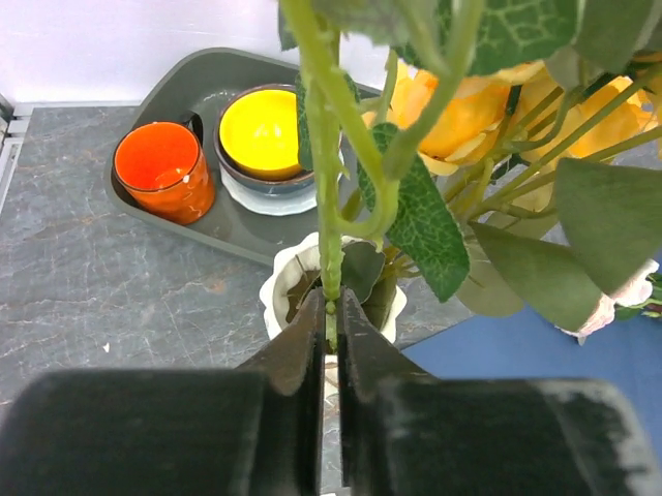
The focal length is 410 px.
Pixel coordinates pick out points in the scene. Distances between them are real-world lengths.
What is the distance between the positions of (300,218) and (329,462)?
10.31 inches

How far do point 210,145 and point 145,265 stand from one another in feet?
0.555

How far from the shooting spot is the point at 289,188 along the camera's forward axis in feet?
1.447

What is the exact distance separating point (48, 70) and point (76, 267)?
274mm

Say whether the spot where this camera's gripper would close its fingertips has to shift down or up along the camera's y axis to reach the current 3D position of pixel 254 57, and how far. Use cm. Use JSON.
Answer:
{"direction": "up", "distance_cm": 26.0}

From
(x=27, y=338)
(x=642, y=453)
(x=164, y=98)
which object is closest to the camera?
(x=642, y=453)

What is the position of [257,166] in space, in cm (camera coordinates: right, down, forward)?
(-8.5, -8.8, 42.9)

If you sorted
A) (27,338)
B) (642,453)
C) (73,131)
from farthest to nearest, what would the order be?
1. (73,131)
2. (27,338)
3. (642,453)

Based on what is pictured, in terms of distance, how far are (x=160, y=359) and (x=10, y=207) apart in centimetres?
27.3

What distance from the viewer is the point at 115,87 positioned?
545 mm

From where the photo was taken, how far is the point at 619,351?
440 mm

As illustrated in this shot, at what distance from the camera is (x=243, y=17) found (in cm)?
47.5

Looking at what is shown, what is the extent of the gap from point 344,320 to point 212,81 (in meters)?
0.497

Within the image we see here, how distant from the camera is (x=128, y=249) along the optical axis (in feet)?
1.518

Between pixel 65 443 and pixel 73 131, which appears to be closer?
pixel 65 443

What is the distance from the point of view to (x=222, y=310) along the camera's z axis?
0.439 meters

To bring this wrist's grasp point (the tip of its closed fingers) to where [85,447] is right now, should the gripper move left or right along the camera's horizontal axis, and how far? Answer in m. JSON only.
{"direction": "left", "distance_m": 0.018}

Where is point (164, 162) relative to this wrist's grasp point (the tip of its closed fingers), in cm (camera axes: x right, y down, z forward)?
(-18.0, -11.0, 27.7)

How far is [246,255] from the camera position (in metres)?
0.405

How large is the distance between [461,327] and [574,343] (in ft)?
0.412

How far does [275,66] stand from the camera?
1.658ft

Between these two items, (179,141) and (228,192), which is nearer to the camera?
(179,141)

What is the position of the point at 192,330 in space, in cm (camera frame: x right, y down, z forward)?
(-15.3, 8.6, 42.9)

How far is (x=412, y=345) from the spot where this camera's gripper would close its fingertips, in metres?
0.306

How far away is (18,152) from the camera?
518mm

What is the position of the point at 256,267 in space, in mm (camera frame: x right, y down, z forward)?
(-92, 20, 460)

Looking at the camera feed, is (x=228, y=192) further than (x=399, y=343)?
Yes
